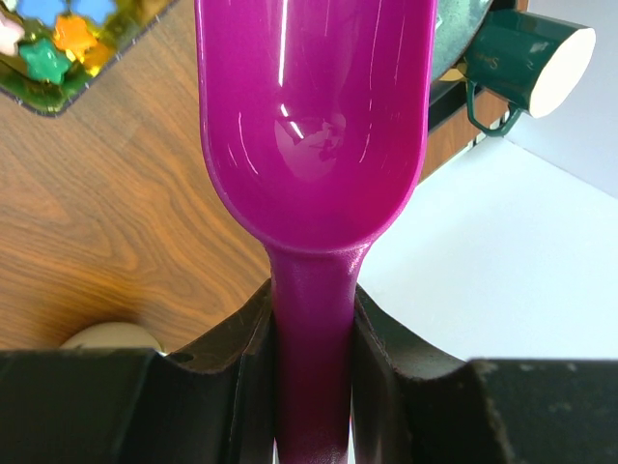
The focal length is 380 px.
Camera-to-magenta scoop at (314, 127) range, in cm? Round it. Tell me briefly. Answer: Maybe 11 cm.
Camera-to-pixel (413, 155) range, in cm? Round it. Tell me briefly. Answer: Maybe 10 cm.
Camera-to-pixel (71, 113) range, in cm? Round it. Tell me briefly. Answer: Maybe 25 cm.
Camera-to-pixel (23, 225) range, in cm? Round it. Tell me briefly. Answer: Maybe 28 cm.
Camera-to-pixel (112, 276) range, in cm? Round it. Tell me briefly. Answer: Maybe 35 cm.
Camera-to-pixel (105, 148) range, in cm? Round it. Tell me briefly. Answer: Maybe 28 cm.
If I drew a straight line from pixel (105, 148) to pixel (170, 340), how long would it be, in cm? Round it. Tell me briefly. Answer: Looks like 26 cm.
